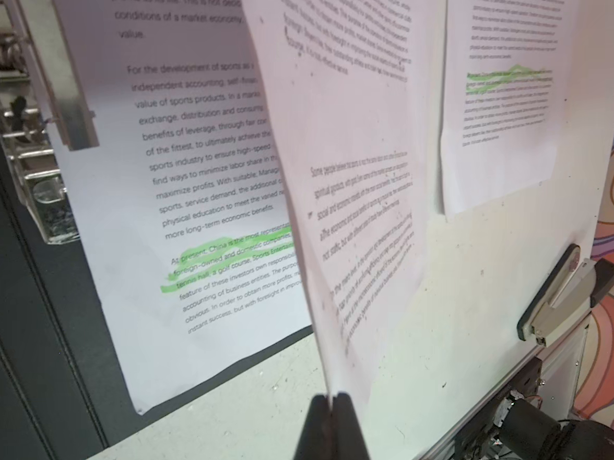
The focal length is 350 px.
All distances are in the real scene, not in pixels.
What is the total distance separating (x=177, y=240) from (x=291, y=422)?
6.32 inches

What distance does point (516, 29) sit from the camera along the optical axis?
0.935 feet

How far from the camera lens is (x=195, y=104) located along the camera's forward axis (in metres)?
0.166

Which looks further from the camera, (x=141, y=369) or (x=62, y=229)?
(x=141, y=369)

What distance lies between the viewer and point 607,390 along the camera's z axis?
0.644 meters

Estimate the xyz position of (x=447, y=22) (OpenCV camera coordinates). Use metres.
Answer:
(0.100, -0.138, 0.240)

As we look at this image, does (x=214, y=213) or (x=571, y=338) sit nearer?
(x=214, y=213)

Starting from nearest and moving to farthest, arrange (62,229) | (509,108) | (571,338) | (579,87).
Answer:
(62,229) → (509,108) → (579,87) → (571,338)

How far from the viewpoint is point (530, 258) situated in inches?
16.54

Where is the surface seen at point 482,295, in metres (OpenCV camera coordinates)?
(0.192, 0.067, 0.375)

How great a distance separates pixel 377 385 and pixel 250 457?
0.390ft

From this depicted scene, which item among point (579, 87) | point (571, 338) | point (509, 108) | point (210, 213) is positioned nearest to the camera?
point (210, 213)

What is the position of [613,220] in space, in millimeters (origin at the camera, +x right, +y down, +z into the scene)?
(508, -15, 555)

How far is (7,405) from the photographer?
15.8cm

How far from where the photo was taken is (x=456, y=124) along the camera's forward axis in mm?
274

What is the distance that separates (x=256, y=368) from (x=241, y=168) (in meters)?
0.122

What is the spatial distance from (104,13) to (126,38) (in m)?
0.010

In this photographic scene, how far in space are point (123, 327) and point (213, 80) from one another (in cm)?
11.9

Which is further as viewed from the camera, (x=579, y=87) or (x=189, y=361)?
(x=579, y=87)

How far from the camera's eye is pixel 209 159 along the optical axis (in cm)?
17.6

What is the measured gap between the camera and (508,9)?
273 mm

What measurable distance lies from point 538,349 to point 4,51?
643 millimetres

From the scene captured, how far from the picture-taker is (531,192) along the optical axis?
1.243 feet
